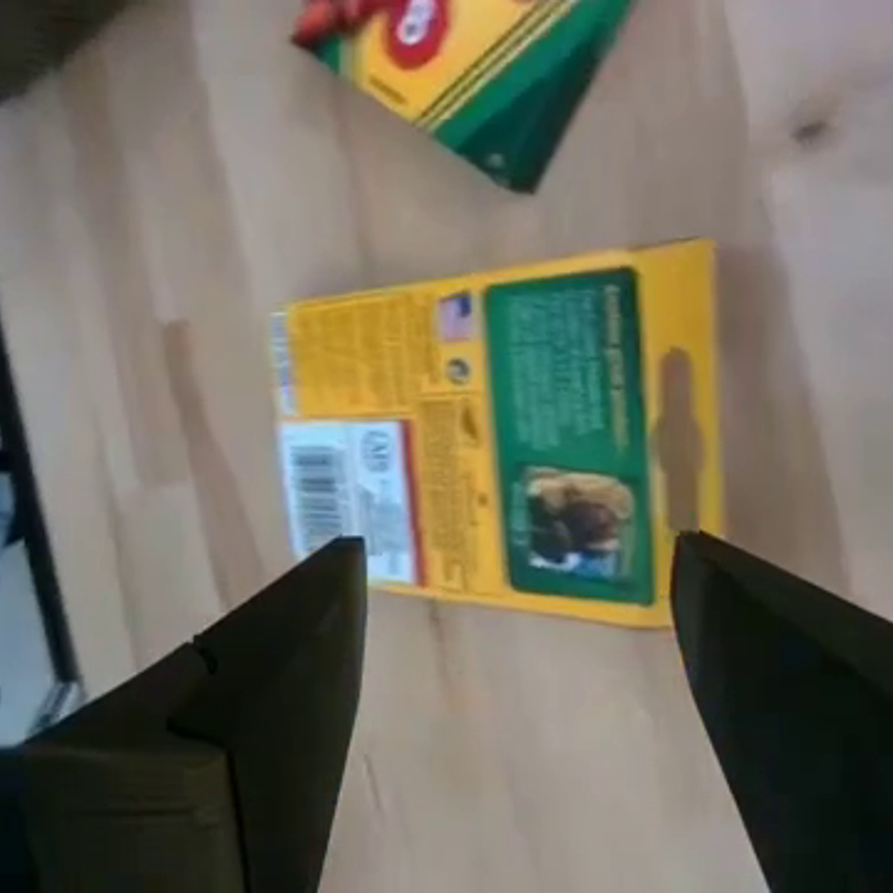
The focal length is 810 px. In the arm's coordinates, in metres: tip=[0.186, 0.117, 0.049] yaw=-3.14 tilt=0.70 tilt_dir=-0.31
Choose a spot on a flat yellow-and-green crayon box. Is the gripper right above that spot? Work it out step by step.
Flat yellow-and-green crayon box: at (499, 432)
Spot straight below the gripper: (679, 521)
Offset right in the image ~ -0.039 m
Offset up in the image ~ 0.012 m
Image right, in the arm's axes = (cos(yaw), sin(yaw)) = (cos(-3.14), sin(-3.14)) = (-1.000, -0.002)
Image up, in the arm's axes = (-sin(yaw), cos(yaw)) = (0.002, -1.000)
Move = offset right * image right + offset up * image up = -0.039 * (-1.000, -0.002) + 0.012 * (0.002, -1.000) = (0.039, -0.012) m
Target = tip + move = (0.186, 0.117) + (0.039, -0.012) = (0.225, 0.105) m
Length of the move = sqrt(0.039**2 + (-0.012)**2) = 0.041 m
Lined up (within 0.02 m)? 0.041 >= 0.02, so no
